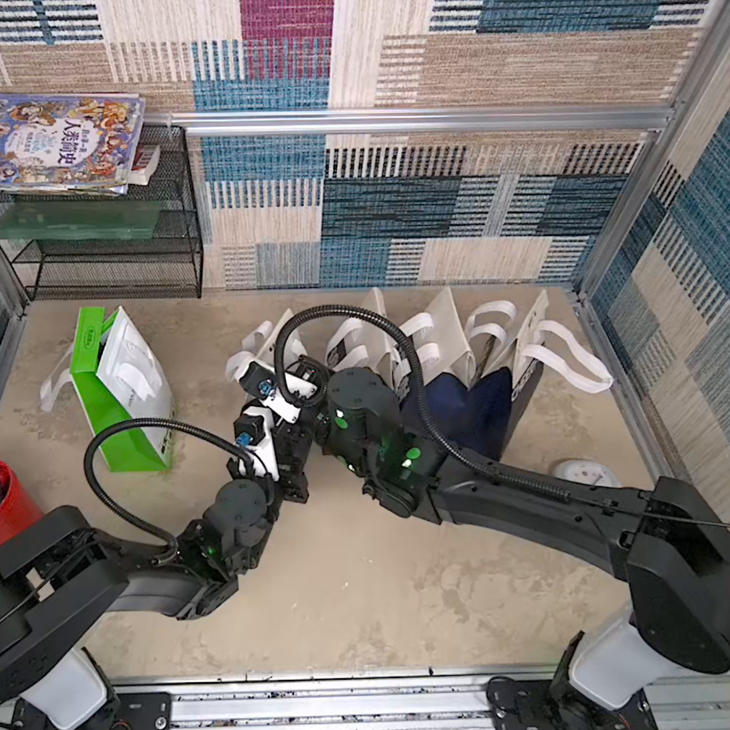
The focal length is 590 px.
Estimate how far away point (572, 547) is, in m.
0.503
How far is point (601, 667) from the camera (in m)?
0.599
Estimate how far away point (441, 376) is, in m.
0.835
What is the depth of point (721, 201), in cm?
89.0
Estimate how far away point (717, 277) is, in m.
0.904
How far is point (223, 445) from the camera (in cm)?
66.7
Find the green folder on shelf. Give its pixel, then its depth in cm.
(52, 219), 100.0 cm
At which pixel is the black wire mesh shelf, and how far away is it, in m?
(147, 239), 0.963 m
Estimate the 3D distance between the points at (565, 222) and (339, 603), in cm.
83.0
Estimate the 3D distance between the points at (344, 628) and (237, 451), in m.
0.334
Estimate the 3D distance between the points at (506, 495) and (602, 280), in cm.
87.0
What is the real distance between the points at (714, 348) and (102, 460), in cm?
96.6
